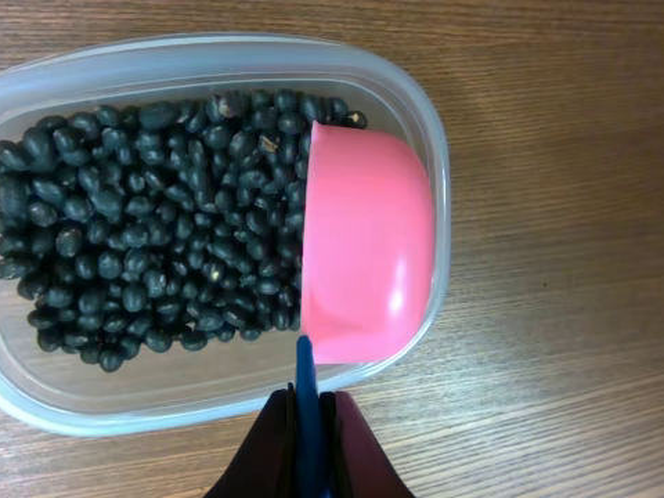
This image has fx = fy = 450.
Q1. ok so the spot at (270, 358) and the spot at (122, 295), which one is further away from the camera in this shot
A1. I think the spot at (270, 358).

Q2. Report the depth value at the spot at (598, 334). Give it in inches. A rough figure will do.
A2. It's 12in away.

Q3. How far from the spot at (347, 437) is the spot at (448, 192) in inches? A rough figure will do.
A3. Around 4in, point to point.

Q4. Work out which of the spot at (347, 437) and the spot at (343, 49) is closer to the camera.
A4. The spot at (347, 437), I think.

